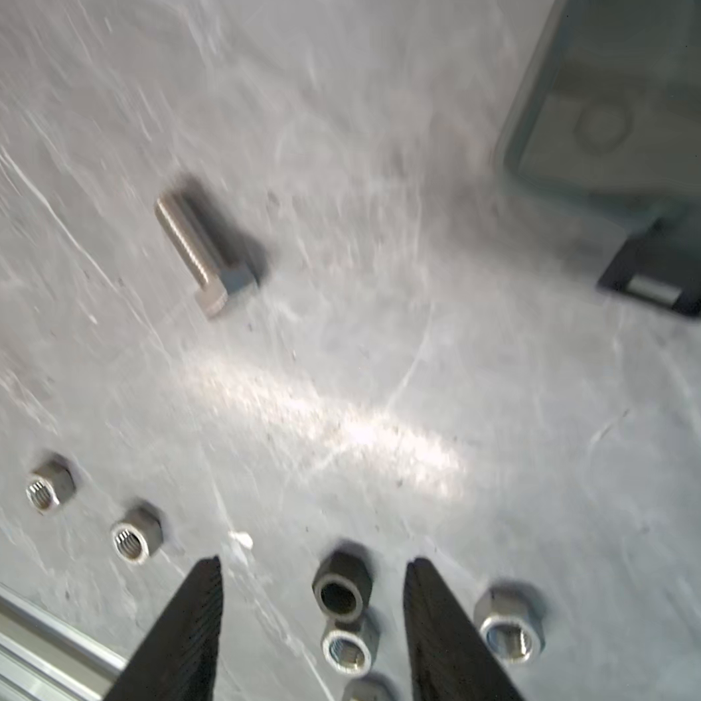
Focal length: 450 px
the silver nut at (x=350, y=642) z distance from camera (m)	0.213
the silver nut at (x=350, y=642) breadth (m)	0.027
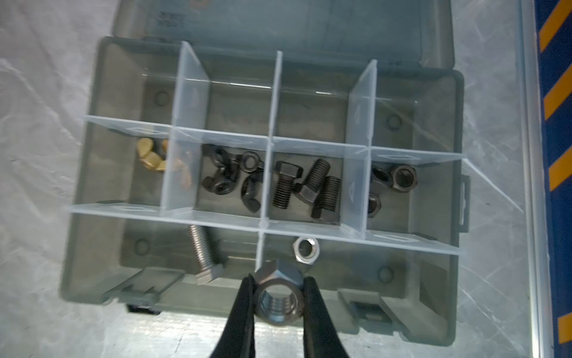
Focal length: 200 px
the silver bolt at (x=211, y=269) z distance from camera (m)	0.174
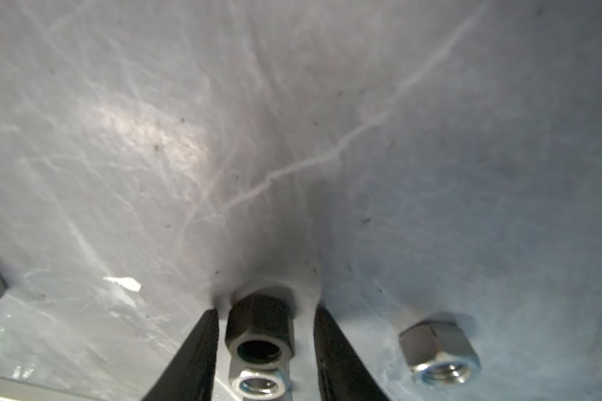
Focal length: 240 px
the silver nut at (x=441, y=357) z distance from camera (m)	0.086
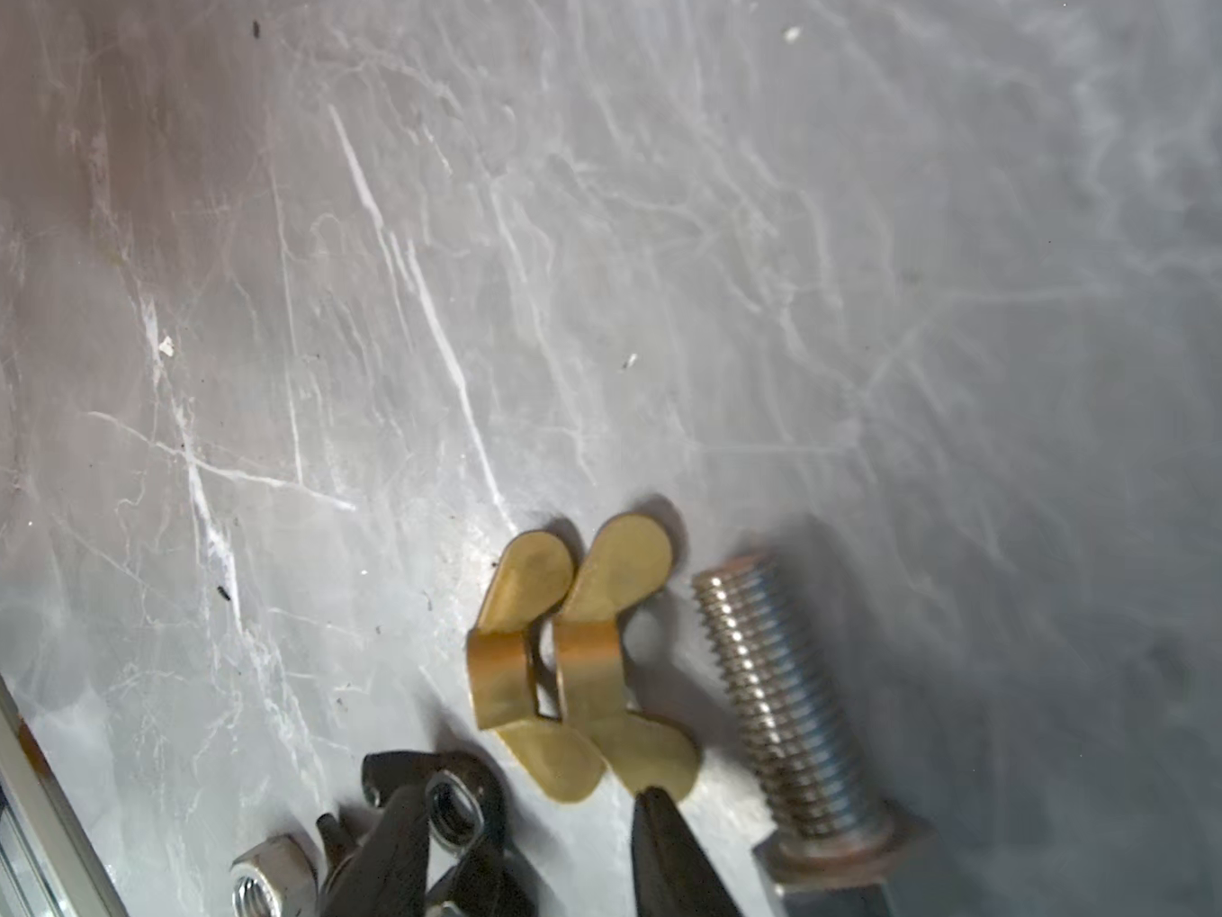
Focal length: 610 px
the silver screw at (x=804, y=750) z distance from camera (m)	0.087
